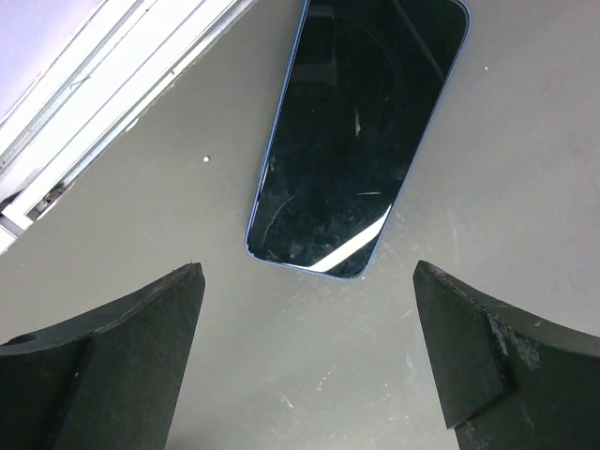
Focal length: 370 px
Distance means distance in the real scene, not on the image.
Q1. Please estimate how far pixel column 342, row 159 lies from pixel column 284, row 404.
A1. Approximately 19.9 cm

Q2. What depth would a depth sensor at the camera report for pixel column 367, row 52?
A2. Approximately 16.0 cm

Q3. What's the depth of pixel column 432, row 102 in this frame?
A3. Approximately 17.0 cm

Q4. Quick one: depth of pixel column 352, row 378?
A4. Approximately 26.4 cm

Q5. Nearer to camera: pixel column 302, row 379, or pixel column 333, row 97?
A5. Pixel column 333, row 97

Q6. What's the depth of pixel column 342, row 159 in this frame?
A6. Approximately 18.2 cm

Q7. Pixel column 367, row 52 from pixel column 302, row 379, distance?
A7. Approximately 21.8 cm

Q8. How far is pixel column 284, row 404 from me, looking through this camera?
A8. Approximately 27.9 cm

